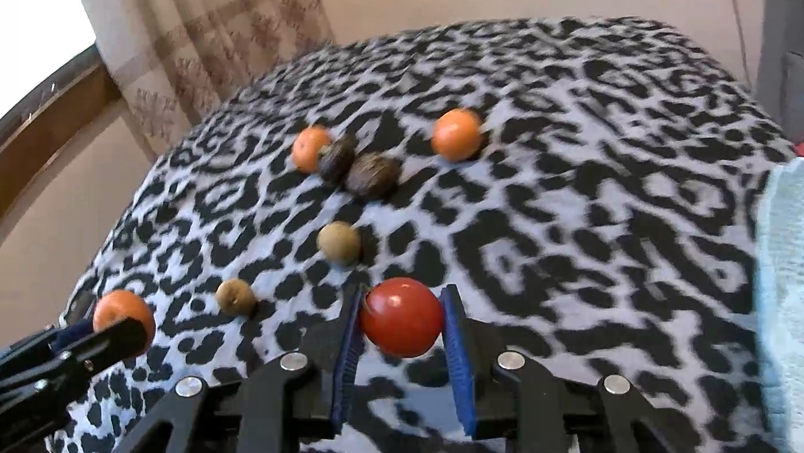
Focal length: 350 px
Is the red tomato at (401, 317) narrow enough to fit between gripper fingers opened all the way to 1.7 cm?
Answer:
no
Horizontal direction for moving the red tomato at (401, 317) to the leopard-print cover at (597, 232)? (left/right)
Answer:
right
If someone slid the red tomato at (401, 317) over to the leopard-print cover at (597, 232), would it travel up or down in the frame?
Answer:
up
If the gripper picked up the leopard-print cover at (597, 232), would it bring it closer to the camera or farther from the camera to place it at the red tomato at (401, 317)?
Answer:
closer
